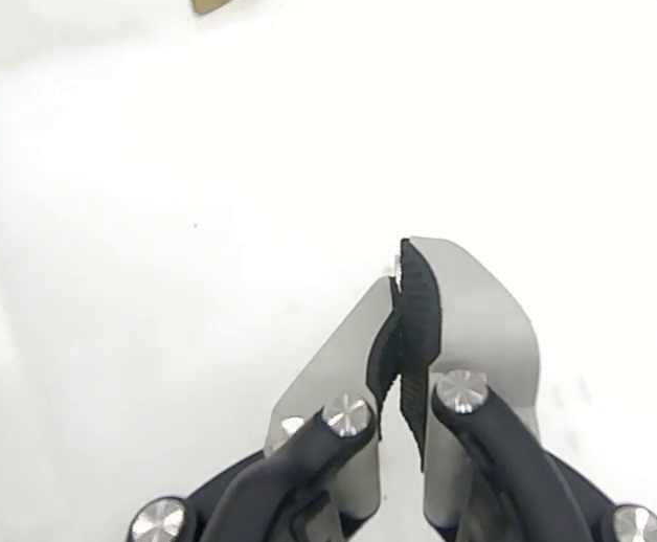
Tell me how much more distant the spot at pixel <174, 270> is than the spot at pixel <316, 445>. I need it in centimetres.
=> 14.0 centimetres
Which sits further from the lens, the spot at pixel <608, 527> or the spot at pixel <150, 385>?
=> The spot at pixel <150, 385>
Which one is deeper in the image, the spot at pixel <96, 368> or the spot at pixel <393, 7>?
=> The spot at pixel <393, 7>
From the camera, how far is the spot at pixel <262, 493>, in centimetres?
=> 7.0 centimetres
